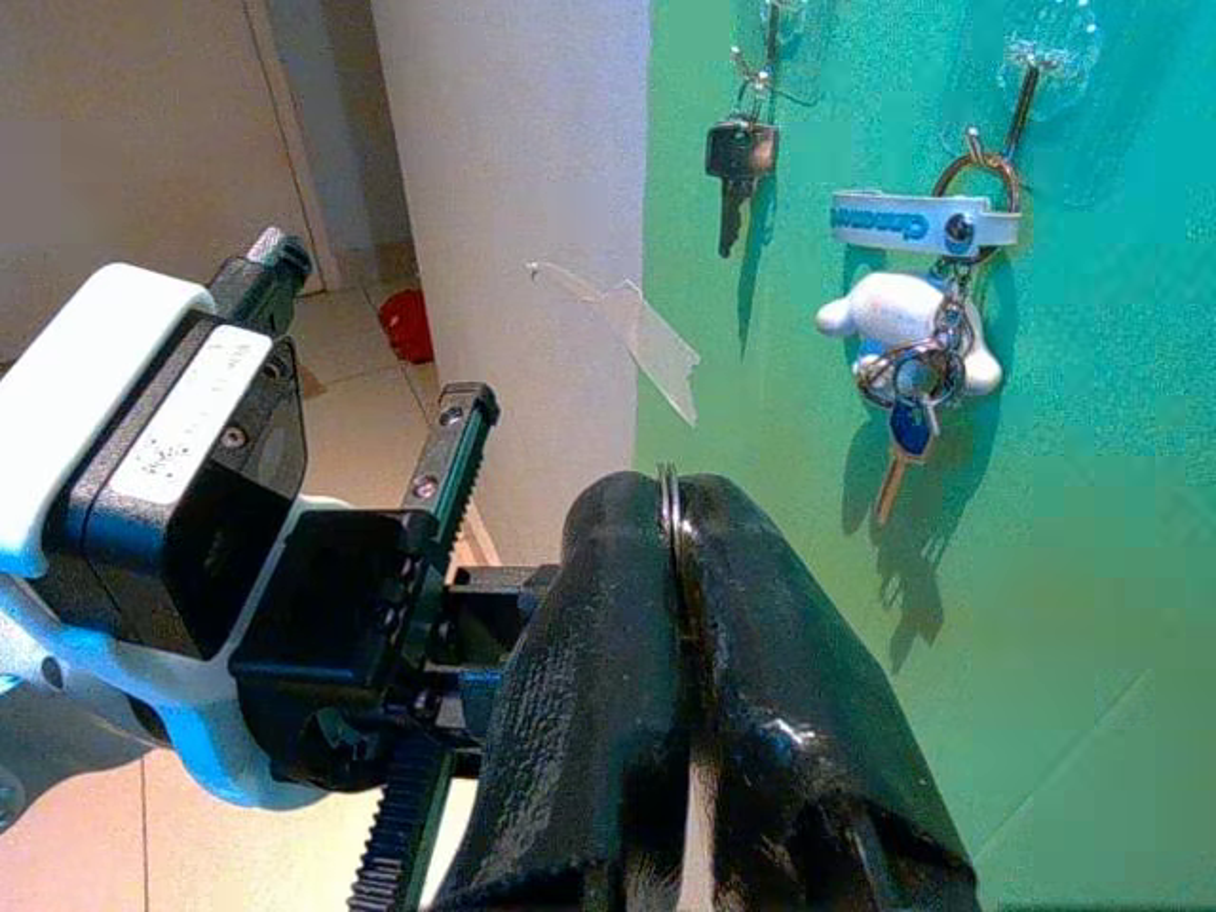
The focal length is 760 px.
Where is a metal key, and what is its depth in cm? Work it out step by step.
Pixel: (741, 143)
Opposite edges: (732, 246), (744, 116)
Size in the image = √((744 - 732)² + (246 - 116)²) = 131 px
Physical size ≈ 4.9 cm
Distance from the camera = focal length · physical size / size in the image = 760 · 4.9 / 131 = 28.4 cm
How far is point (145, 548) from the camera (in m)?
0.093
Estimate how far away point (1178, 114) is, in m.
0.158
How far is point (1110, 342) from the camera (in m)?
0.184
